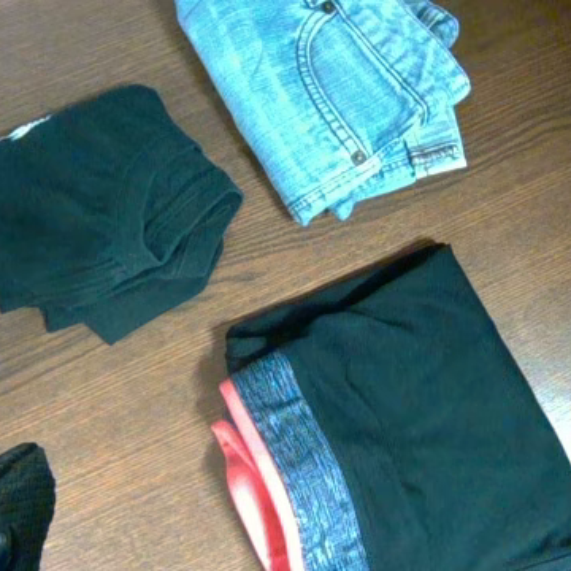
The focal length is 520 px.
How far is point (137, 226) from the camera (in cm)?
33.0
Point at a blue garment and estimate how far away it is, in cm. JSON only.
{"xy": [340, 78], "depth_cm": 35.1}
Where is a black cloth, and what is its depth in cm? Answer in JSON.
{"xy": [417, 394], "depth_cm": 33.7}
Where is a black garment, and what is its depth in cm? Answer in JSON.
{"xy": [100, 199], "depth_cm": 33.8}
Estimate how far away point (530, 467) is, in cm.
33.2
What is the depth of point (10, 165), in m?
0.34
